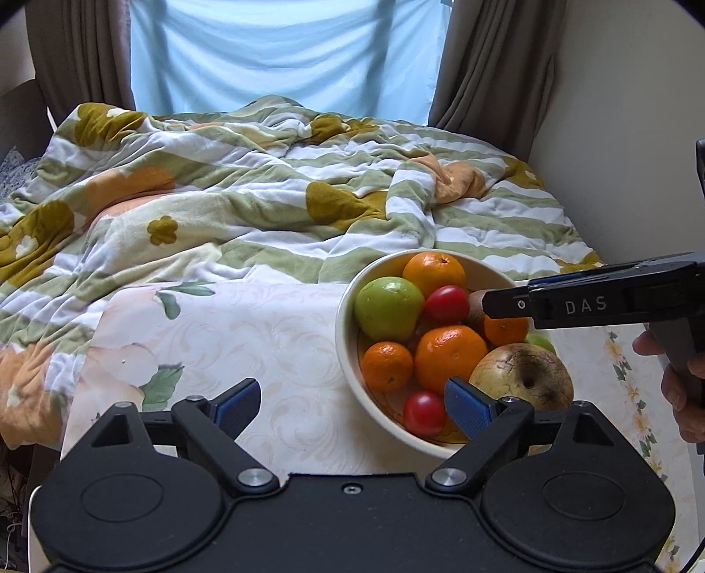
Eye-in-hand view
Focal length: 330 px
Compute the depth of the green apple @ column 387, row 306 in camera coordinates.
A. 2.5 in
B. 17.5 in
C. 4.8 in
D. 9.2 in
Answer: D. 9.2 in
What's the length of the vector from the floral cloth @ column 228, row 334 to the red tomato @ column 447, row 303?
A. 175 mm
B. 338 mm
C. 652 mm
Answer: A. 175 mm
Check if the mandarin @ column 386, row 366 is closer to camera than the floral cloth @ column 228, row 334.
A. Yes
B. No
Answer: A. Yes
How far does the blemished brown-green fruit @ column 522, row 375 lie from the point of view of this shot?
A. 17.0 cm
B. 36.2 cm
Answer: A. 17.0 cm
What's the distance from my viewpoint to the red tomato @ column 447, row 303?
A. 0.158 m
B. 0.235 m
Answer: B. 0.235 m
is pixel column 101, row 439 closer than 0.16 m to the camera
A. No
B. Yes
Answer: B. Yes
